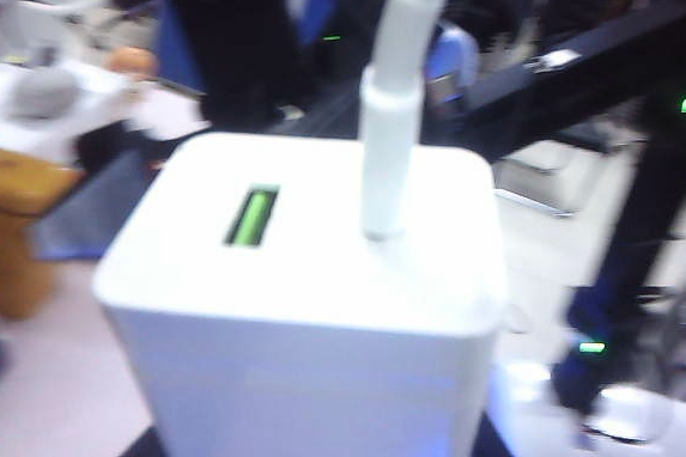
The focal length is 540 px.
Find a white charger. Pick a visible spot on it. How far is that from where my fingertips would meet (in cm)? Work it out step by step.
Where the fingertips would meet: at (325, 389), depth ≈ 9.5 cm
White charger: at (303, 291), depth ≈ 5.8 cm
Forward = object depth - fingertip depth = 5.8 - 9.5 = -3.7 cm
Right of the fingertips ≈ 0.1 cm
Down from the fingertips ≈ -2.5 cm
Straight-line distance = √(forward² + right² + down²) = √((-3.7)² + 0.1² + (-2.5)²) = 4.5 cm
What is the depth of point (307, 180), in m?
0.070
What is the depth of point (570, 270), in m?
2.123
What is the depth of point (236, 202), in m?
0.068
